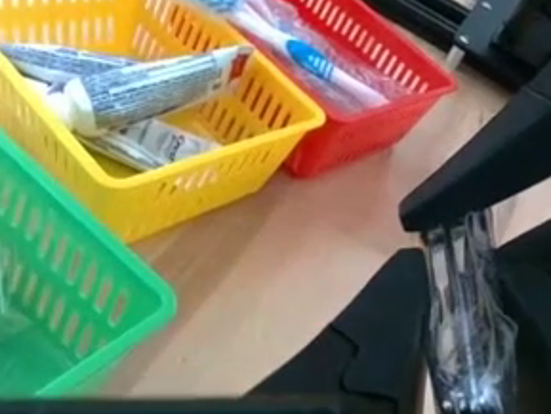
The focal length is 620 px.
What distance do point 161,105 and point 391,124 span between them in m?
0.131

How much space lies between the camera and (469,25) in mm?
515

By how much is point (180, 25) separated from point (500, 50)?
290mm

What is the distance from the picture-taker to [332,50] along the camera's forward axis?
34.0cm

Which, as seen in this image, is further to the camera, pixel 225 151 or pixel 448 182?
pixel 225 151

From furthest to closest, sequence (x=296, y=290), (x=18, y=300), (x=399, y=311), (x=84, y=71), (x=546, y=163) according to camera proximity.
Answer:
(x=84, y=71)
(x=296, y=290)
(x=18, y=300)
(x=546, y=163)
(x=399, y=311)

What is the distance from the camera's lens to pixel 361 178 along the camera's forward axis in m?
0.359

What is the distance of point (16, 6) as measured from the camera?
12.55 inches

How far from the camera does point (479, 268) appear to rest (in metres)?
0.098

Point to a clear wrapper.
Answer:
(464,342)

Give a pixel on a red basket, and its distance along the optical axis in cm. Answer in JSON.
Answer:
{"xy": [361, 18], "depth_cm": 39.8}

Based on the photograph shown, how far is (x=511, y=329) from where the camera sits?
81 mm

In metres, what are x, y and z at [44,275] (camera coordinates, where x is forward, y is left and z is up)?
(0.228, 0.075, -0.023)

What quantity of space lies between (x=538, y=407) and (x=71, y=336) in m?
0.187

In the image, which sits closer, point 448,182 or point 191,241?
point 448,182

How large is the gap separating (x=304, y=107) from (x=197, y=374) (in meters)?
0.127

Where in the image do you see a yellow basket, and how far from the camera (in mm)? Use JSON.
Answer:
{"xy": [18, 0], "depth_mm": 318}

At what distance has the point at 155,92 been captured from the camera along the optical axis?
28.4 centimetres

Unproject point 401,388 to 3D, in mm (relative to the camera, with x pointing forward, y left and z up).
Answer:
(63, -13, -18)

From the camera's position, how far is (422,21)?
516mm
